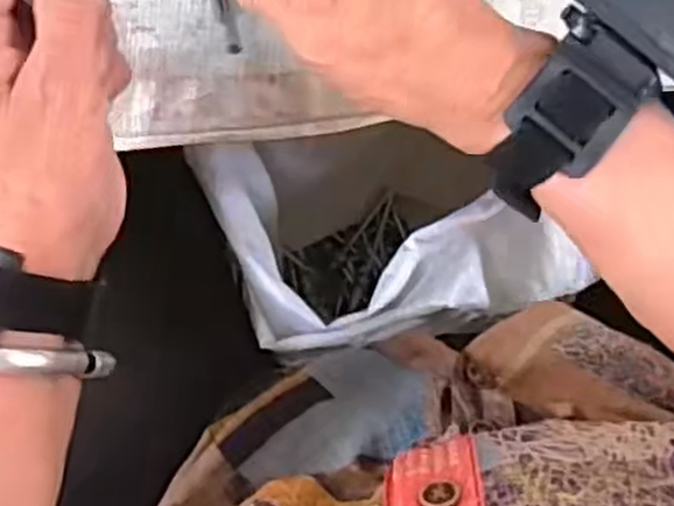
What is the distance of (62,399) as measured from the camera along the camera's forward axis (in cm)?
33.3

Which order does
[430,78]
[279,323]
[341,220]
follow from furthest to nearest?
[341,220] → [279,323] → [430,78]

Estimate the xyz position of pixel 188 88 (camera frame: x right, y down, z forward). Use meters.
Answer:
(-0.074, -0.082, 0.418)

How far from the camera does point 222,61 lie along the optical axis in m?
0.41

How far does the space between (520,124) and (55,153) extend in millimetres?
163

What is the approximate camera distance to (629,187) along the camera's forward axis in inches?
11.33

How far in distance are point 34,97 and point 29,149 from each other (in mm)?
19

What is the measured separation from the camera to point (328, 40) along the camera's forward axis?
288 mm

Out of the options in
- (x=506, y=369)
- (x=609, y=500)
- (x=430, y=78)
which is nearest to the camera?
(x=609, y=500)

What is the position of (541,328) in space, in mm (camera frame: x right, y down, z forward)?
(100, 36, 417)

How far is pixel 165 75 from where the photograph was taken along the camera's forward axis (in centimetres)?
41.6

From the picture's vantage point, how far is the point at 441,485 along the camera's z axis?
0.27 meters

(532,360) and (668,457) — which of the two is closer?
(668,457)

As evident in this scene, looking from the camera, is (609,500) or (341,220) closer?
(609,500)

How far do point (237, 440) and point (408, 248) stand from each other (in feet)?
0.50

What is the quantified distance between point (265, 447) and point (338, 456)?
49 millimetres

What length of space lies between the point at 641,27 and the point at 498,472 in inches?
6.35

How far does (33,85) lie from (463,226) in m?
0.28

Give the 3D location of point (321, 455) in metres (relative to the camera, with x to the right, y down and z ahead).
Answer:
(-0.007, 0.087, 0.380)

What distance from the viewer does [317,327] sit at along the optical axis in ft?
1.59

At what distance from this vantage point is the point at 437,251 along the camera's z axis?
51.1 cm

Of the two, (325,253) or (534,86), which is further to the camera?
(325,253)

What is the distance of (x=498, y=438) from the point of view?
29.5 centimetres
